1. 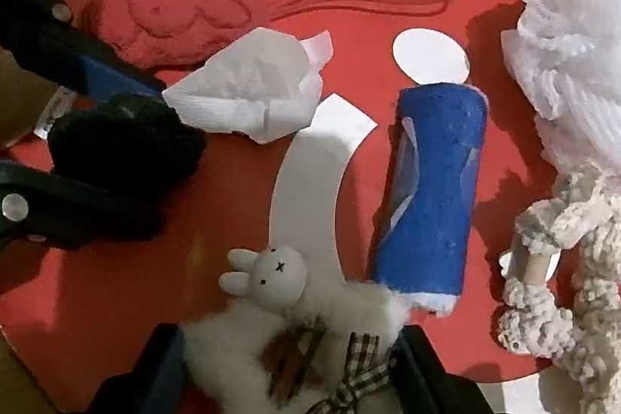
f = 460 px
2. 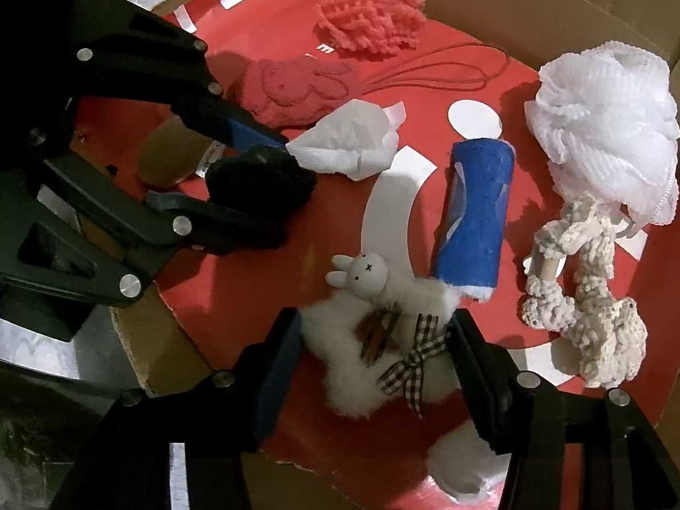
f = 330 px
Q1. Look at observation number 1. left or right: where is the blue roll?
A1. Right

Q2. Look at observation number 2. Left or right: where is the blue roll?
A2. Right

